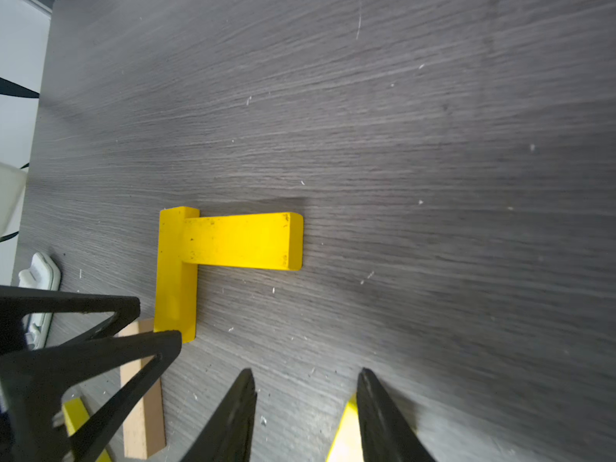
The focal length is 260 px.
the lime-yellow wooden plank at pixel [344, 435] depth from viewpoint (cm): 11.2
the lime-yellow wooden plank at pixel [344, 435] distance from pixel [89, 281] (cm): 31.5
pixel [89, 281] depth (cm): 29.0
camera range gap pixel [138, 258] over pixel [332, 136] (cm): 9.6
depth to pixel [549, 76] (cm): 9.8
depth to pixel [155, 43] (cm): 26.4
